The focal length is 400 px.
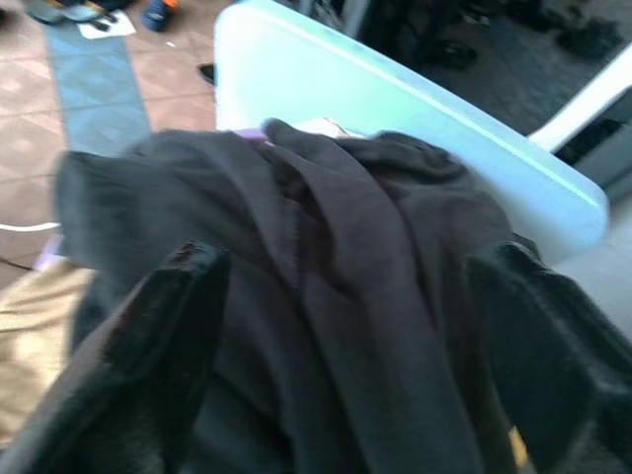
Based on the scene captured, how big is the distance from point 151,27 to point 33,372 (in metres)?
1.119

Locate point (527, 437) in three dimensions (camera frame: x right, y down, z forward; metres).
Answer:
(0.040, 0.039, 0.075)

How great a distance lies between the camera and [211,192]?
7.72 inches

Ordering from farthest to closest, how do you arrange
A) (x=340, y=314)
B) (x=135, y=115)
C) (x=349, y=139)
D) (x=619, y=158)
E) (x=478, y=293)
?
(x=135, y=115) > (x=619, y=158) > (x=349, y=139) > (x=340, y=314) > (x=478, y=293)

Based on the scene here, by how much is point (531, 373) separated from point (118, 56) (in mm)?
1185

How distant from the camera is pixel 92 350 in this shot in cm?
6.1

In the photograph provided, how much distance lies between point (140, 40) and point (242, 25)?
0.906 metres

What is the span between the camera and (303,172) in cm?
21.1

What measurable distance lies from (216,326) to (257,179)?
0.117 meters

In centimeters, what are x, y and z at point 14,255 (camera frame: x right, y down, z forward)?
(-61.2, 4.6, 80.6)

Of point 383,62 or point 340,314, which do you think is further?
point 383,62

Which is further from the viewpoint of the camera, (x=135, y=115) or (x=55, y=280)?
(x=135, y=115)

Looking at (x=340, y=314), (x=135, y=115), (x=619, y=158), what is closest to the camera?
(x=340, y=314)

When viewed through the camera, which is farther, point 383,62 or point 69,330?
point 383,62

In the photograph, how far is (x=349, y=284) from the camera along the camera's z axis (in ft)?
0.565

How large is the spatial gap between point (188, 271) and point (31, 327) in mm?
153

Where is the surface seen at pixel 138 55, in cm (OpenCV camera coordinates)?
(-45.7, -45.9, 102.6)

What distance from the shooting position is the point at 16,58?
961 mm

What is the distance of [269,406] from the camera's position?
129mm

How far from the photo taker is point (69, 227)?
0.180 meters

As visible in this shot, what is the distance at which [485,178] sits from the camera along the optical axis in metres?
0.313

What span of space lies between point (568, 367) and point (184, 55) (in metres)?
1.170

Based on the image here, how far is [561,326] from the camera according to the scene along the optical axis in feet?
0.215
